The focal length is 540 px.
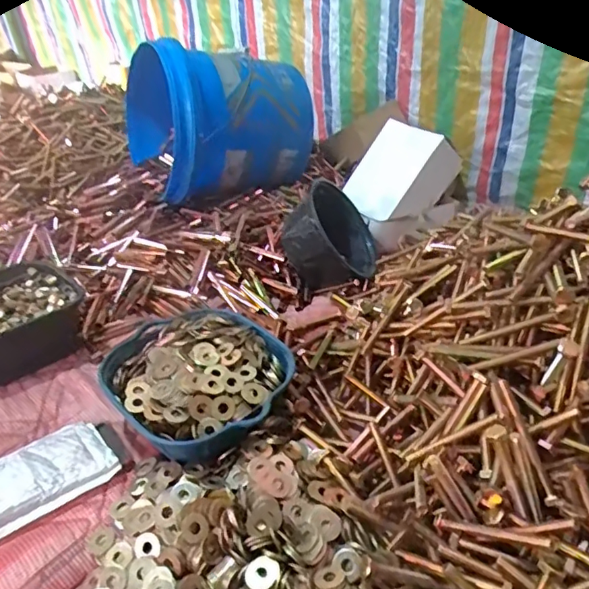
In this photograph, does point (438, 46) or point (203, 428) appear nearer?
point (203, 428)

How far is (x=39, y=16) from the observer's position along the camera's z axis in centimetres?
234.4

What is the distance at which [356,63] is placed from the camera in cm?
119.4

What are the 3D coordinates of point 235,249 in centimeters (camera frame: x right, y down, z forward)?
(-9.1, -7.0, 83.0)

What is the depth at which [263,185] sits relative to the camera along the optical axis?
0.980 meters

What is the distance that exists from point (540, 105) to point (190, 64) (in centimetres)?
60.1

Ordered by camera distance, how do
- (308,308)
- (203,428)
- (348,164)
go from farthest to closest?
(348,164)
(308,308)
(203,428)

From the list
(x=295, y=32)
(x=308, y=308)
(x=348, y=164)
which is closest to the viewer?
(x=308, y=308)

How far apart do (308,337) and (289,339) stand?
3.5cm

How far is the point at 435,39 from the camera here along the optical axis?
99.4 cm

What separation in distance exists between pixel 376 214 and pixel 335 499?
0.518 meters

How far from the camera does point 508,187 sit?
1051mm

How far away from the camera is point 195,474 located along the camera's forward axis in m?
0.507

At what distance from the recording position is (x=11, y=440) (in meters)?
0.583

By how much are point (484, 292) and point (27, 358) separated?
1.891ft

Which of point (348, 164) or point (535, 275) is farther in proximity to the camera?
point (348, 164)

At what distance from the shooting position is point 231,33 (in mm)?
1409

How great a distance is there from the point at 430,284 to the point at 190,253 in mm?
390

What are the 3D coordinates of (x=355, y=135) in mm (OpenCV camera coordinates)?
(128, -335, 1130)

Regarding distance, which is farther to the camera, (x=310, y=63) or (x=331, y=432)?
(x=310, y=63)

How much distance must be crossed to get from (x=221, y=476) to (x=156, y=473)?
0.216ft

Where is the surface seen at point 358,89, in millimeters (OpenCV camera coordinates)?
(146, -469, 1231)

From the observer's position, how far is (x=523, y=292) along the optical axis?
0.533 m
